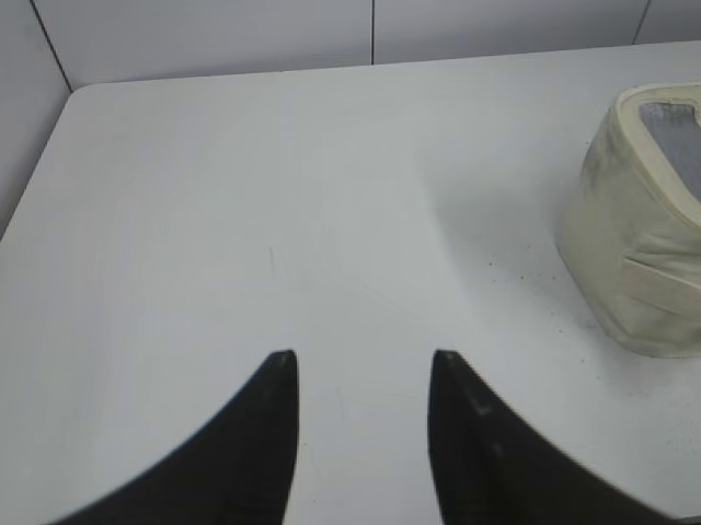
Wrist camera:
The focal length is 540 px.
How much approach distance remains between the fingertips and the bag at (641, 234) in mm? 218
Does the bag at (641, 234) appear on the right-hand side relative to the gripper? yes
